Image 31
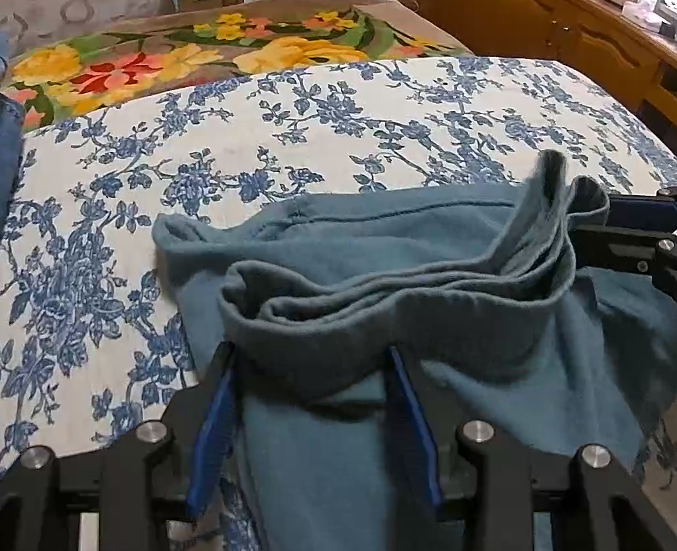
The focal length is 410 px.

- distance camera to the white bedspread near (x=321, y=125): 24.3 centimetres
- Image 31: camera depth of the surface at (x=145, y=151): 21.7 centimetres
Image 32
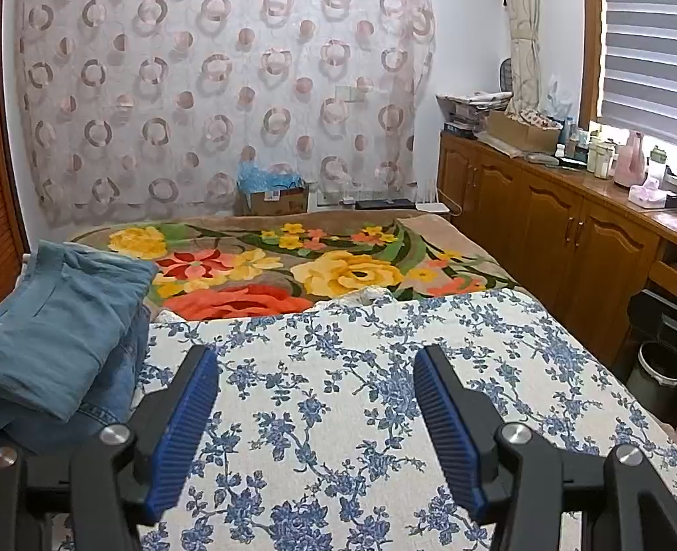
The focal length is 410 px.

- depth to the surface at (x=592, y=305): 135.6 centimetres
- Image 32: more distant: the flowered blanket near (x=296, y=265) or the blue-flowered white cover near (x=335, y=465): the flowered blanket
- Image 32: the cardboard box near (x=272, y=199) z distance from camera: 195.0 centimetres
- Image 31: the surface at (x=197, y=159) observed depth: 21.3 centimetres
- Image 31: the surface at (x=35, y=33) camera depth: 121.3 centimetres
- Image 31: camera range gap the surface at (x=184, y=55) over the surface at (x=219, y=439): 78.0 centimetres
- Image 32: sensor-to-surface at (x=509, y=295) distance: 57.7 centimetres
